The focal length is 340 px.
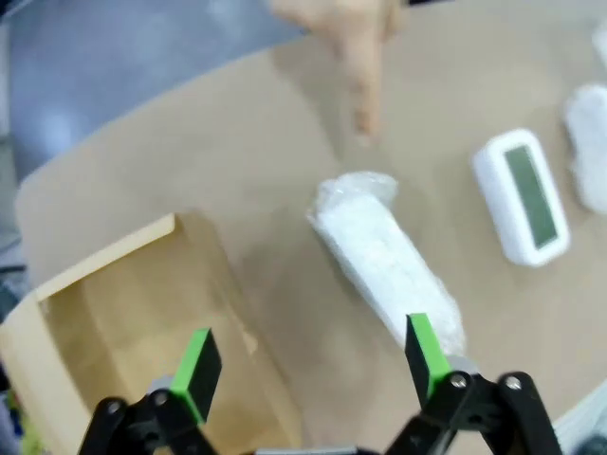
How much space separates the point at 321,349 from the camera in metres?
0.349

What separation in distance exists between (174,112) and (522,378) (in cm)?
39.0

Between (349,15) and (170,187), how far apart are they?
0.863ft

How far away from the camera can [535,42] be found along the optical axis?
359 mm

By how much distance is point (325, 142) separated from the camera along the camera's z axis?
1.162ft

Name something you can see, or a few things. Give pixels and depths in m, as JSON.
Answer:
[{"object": "bubble-wrapped clock", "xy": [380, 256], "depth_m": 0.273}]

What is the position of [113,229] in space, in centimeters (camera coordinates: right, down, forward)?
(-22.0, -0.4, 35.1)

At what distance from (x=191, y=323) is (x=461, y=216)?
1.033 ft

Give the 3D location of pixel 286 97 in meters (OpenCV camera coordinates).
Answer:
(-0.022, -0.148, 0.355)

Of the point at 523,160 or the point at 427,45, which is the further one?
the point at 427,45

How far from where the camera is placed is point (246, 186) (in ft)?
1.157

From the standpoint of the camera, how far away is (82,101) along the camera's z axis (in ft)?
4.132

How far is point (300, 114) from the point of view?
0.355 metres

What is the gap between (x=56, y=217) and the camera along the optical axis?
35.1 centimetres

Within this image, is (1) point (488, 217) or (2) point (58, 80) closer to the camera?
(1) point (488, 217)

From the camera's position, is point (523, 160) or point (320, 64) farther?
point (320, 64)

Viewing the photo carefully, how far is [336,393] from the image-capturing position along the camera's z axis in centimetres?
34.8

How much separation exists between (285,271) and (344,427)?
0.628ft
